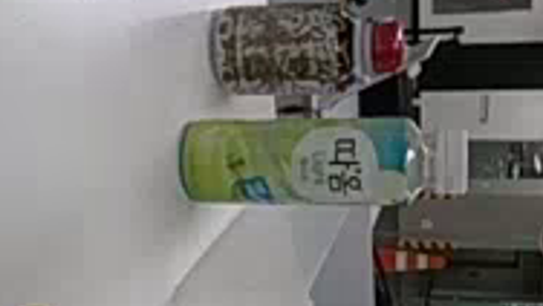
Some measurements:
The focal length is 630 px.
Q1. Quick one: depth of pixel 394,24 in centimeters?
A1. The camera is 45.4 cm from pixel 394,24.

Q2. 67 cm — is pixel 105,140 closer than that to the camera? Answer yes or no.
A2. yes

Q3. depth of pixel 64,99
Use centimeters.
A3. It's about 29.8 cm away.

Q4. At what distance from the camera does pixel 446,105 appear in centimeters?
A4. Around 953.5 cm.

